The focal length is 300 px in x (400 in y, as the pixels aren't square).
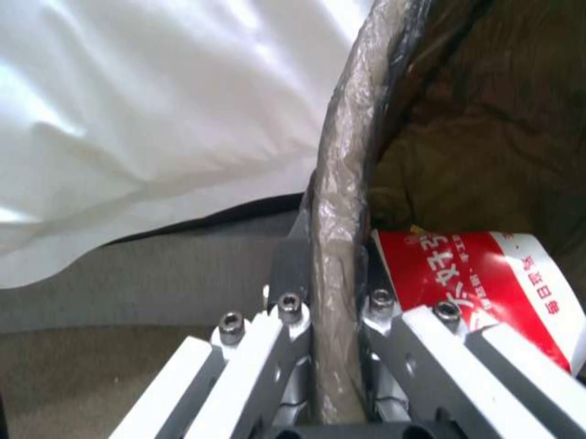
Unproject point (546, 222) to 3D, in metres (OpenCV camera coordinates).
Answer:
(0.179, 0.000, 0.207)

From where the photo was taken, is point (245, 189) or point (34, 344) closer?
point (245, 189)

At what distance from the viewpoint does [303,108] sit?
0.851 feet

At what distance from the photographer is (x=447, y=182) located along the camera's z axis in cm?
21.2

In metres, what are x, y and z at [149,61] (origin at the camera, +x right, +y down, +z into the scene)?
(-0.098, -0.083, 0.202)

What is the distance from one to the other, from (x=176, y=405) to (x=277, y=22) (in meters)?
0.202

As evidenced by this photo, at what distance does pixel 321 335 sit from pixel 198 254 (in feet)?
1.080

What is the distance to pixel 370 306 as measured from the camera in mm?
98

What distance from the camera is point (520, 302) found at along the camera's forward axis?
15.9 centimetres

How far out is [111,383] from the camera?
44.1 cm

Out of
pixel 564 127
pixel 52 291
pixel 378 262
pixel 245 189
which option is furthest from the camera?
pixel 52 291

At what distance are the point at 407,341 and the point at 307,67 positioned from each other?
19.8cm

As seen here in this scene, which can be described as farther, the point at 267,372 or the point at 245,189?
the point at 245,189

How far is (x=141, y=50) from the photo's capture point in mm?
196

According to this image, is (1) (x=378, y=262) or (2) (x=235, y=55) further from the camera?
(2) (x=235, y=55)

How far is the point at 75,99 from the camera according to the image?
207 mm

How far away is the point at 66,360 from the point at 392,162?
0.517m

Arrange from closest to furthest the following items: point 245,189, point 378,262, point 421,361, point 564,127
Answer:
point 421,361
point 378,262
point 564,127
point 245,189

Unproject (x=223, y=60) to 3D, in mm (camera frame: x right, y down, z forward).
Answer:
(-51, -90, 218)

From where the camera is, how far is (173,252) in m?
0.387

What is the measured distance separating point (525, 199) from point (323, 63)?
0.548 ft

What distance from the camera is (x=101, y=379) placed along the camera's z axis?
443 mm

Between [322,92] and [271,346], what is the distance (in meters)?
0.208
